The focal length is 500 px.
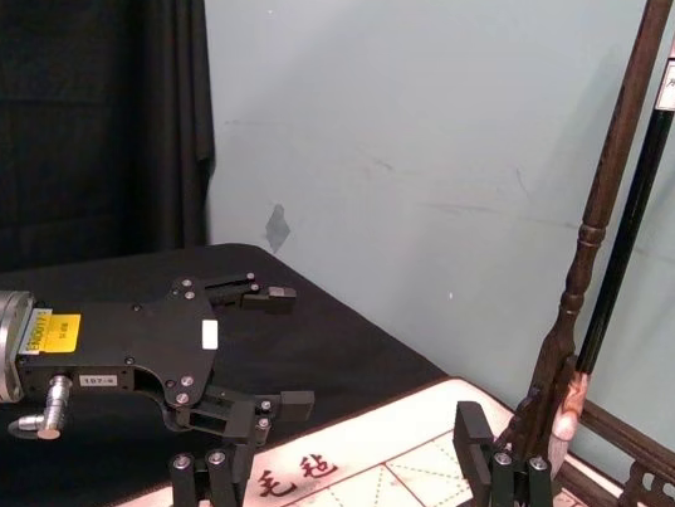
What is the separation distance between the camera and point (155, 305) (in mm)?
281

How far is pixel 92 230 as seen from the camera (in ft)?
2.803

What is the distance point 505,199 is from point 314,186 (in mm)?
287

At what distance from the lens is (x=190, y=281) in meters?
0.303

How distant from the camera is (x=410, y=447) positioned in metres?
0.390

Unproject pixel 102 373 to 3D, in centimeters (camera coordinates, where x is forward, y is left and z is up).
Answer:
(24.6, 11.9, -6.0)

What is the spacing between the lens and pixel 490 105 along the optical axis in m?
0.430

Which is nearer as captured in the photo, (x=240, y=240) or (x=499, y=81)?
(x=499, y=81)

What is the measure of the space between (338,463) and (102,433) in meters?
0.181

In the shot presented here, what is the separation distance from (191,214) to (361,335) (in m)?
0.472

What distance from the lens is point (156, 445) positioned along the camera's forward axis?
1.203 ft

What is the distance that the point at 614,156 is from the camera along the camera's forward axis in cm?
24.8

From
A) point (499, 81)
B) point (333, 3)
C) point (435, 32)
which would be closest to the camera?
point (499, 81)

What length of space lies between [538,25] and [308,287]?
404 mm

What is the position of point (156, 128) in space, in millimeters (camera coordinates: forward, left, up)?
(830, 304, 209)

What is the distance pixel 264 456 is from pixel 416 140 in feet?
1.074

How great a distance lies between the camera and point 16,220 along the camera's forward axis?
0.769m

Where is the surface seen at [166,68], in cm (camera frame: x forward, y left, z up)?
(79.9, 27.7, 29.9)

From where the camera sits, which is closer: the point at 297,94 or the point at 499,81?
the point at 499,81

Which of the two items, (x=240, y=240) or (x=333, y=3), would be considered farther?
(x=240, y=240)

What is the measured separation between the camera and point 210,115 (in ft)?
2.796

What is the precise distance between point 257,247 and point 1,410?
17.91 inches

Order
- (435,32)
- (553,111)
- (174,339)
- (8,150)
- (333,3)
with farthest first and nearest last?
(8,150)
(333,3)
(435,32)
(553,111)
(174,339)
